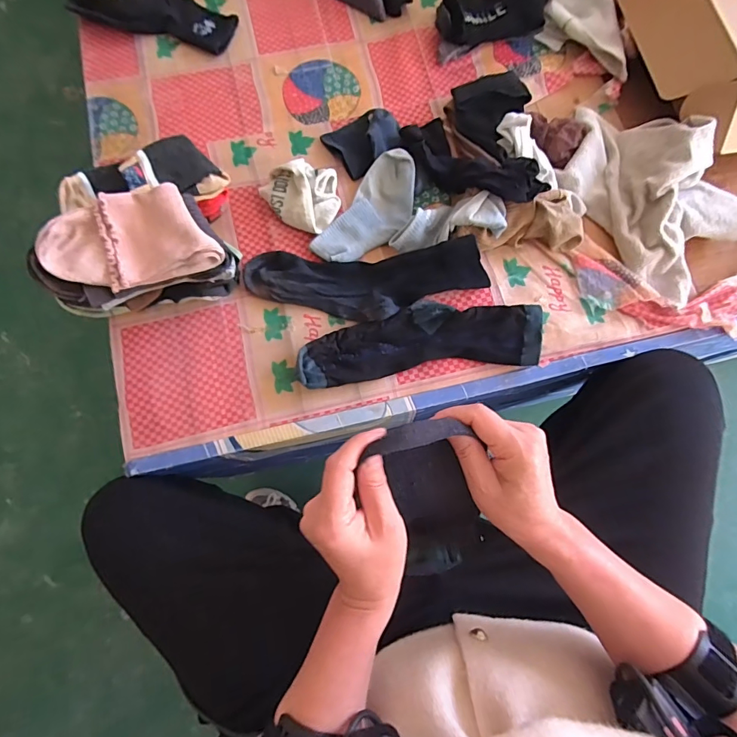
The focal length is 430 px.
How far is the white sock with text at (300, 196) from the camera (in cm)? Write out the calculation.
Opposite edges: (260, 195), (338, 195)
Physical size ~ 10.1 cm
Size in pixels = 338 - 260 = 78 px
Depth = focal length * physical size / size in pixels = 430 * 10.1 / 78 = 55.7 cm
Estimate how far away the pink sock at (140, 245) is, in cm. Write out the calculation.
Opposite edges: (37, 257), (198, 225)
Physical size ~ 17.0 cm
Size in pixels = sqrt((198 - 37)**2 + (257 - 225)**2) = 164 px
Depth = focal length * physical size / size in pixels = 430 * 17.0 / 164 = 44.6 cm
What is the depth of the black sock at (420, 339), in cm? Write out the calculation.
Opposite edges: (297, 354), (542, 328)
Physical size ~ 29.7 cm
Size in pixels = sqrt((542 - 297)**2 + (354 - 328)**2) = 246 px
Depth = focal length * physical size / size in pixels = 430 * 29.7 / 246 = 51.9 cm
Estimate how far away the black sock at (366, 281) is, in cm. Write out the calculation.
Opposite edges: (245, 289), (485, 270)
Physical size ~ 29.7 cm
Size in pixels = sqrt((485 - 245)**2 + (289 - 270)**2) = 241 px
Depth = focal length * physical size / size in pixels = 430 * 29.7 / 241 = 53.0 cm
